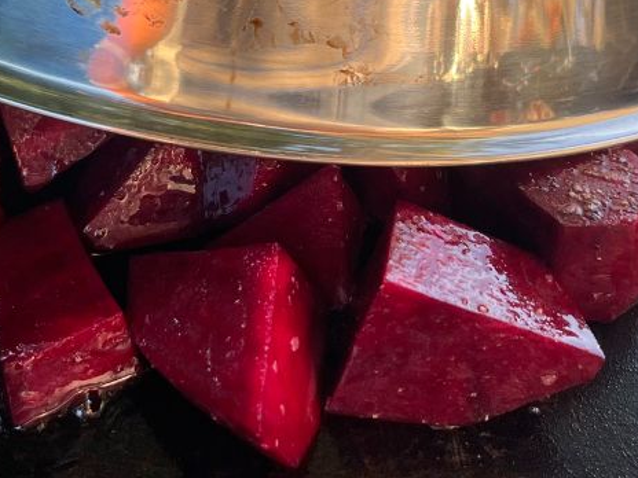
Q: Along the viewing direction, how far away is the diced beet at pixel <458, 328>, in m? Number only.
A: 0.273
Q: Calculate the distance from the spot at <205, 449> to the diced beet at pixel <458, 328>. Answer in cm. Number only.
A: 4.8
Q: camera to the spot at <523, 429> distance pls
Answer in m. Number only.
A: 0.284
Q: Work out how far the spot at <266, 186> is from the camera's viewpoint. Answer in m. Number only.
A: 0.298
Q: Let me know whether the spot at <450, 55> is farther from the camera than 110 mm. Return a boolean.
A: True
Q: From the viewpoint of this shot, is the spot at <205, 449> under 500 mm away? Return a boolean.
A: True
